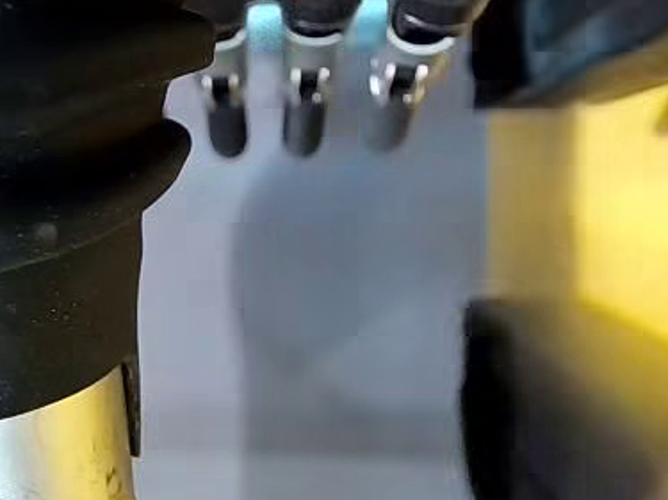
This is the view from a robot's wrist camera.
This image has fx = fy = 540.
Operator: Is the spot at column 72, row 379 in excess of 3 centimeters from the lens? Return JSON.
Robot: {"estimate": true}
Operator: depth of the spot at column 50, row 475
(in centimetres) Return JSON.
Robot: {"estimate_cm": 8.1}
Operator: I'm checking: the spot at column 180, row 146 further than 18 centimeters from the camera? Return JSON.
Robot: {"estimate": false}
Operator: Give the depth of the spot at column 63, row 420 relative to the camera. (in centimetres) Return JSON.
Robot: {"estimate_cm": 7.8}
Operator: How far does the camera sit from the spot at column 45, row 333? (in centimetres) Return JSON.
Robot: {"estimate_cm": 6.9}
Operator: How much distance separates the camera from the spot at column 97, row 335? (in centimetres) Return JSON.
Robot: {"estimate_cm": 7.5}
